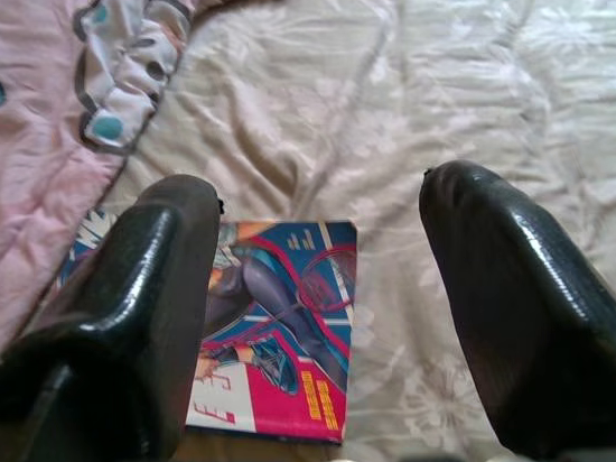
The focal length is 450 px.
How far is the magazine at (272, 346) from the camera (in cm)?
31.2
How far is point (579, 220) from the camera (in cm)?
35.0
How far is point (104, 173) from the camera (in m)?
0.370
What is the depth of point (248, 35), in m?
0.508
